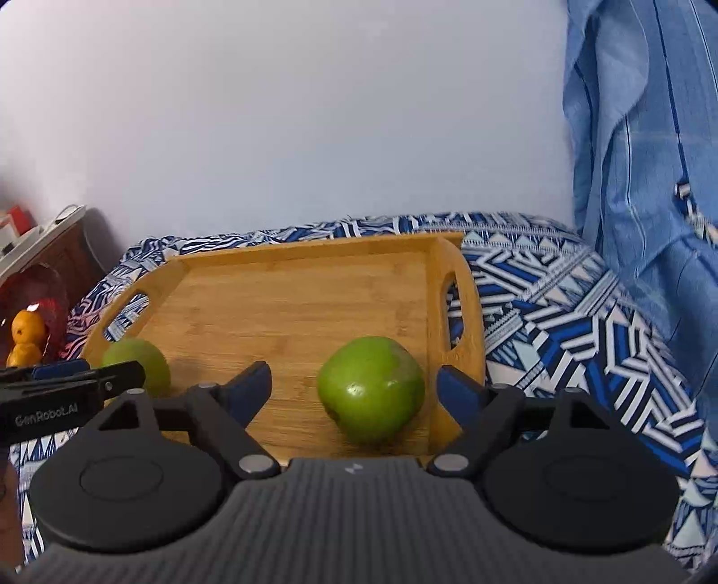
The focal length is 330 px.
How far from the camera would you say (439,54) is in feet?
1.226

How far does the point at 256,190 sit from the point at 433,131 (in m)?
0.301

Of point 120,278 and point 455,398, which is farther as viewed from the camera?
point 120,278

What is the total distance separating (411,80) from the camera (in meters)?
0.403

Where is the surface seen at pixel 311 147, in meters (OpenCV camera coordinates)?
(-0.067, -0.212, 0.477)

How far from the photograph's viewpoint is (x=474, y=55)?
0.366 meters

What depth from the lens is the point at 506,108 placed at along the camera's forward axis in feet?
1.329

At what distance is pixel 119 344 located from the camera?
202mm

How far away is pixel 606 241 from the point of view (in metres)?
0.377

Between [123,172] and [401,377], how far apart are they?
66.1 cm

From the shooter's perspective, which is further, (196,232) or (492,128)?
(196,232)

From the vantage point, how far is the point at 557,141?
418 mm

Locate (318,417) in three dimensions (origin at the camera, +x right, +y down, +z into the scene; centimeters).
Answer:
(-2.3, 8.3, 20.1)

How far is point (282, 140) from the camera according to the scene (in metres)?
0.474

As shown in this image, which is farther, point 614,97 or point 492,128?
point 492,128

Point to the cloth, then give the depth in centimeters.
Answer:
[561,306], 26.7 centimeters

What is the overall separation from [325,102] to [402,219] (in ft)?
0.683

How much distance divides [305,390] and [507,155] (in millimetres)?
442
